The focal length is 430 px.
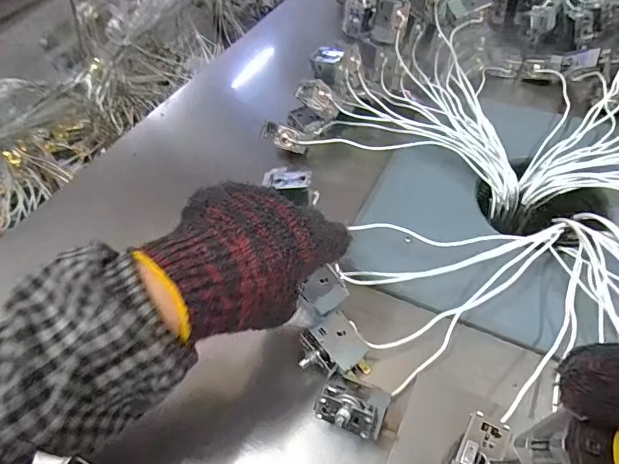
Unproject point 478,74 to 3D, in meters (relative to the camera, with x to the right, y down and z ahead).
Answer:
(0.228, -0.211, 0.578)

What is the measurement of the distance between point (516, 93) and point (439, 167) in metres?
0.223

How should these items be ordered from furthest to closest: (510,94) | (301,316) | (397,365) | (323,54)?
(510,94)
(323,54)
(397,365)
(301,316)

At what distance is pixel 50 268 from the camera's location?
9.01 inches

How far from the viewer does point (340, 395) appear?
30.4cm

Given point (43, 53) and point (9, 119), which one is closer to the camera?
point (9, 119)

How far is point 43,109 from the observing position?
708 millimetres

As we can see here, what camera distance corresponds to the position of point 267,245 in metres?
0.254

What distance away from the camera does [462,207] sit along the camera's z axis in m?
0.446

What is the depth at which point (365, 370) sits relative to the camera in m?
0.352

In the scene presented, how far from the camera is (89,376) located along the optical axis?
215 mm

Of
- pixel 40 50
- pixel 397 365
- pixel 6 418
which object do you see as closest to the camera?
pixel 6 418

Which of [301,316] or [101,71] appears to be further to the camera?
[101,71]

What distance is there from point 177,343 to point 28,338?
2.77 inches

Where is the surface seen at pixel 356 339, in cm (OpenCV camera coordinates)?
(3.8, 8.7, 34.5)

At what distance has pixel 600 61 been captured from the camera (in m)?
0.537

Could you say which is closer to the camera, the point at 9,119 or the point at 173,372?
the point at 173,372

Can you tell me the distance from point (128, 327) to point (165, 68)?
101.5 centimetres

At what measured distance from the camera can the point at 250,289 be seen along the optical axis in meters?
0.247

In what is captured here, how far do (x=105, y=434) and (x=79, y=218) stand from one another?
34.2cm

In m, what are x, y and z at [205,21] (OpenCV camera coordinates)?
(-0.244, -0.497, 1.021)

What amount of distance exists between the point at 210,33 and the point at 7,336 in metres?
0.995

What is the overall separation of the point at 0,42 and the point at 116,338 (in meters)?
1.085
